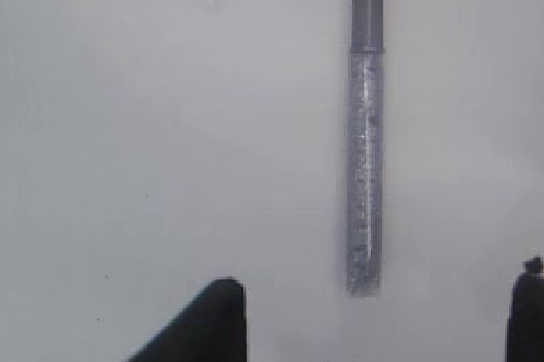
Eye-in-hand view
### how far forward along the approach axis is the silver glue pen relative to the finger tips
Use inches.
5.9 inches or so.

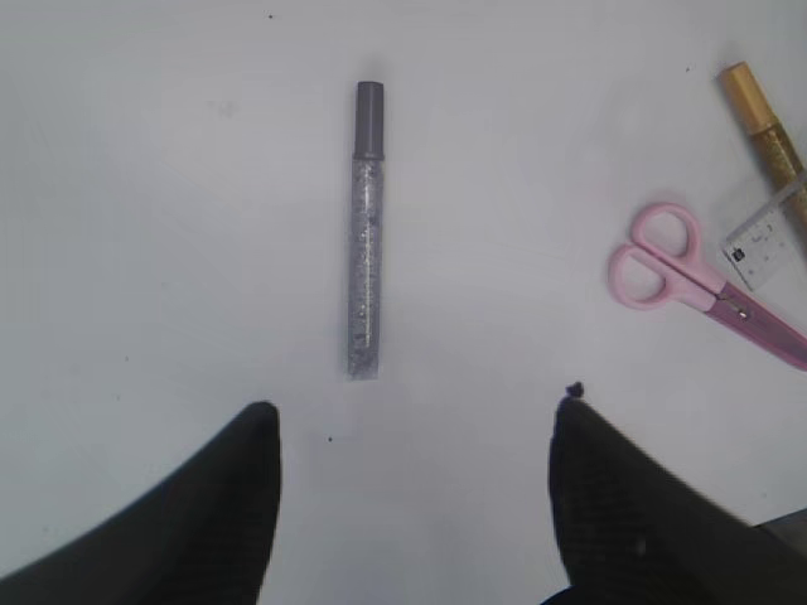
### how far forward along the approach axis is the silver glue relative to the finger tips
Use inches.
6.1 inches or so.

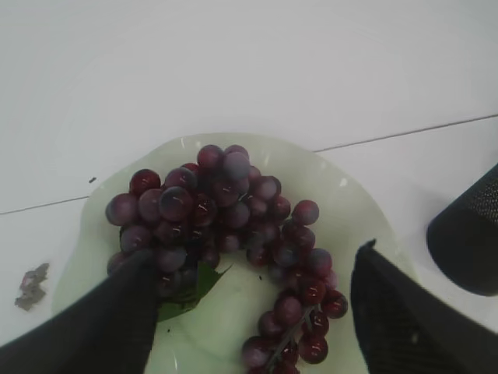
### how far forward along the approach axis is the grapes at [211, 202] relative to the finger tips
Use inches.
3.9 inches or so.

